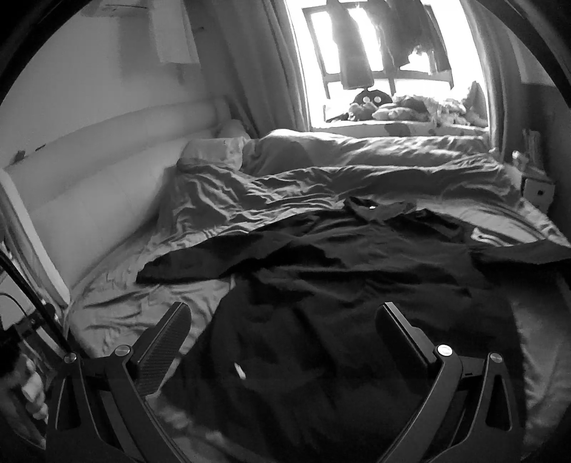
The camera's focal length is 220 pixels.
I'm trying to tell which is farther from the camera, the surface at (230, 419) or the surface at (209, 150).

The surface at (209, 150)

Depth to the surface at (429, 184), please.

About 0.700 meters

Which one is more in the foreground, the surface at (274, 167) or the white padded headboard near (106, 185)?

The white padded headboard near (106, 185)

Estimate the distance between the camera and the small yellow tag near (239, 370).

About 0.283 meters

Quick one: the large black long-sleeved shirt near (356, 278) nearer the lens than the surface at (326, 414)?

Nope

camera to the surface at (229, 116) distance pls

About 1.515 meters

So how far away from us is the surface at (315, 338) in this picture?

About 0.311 meters

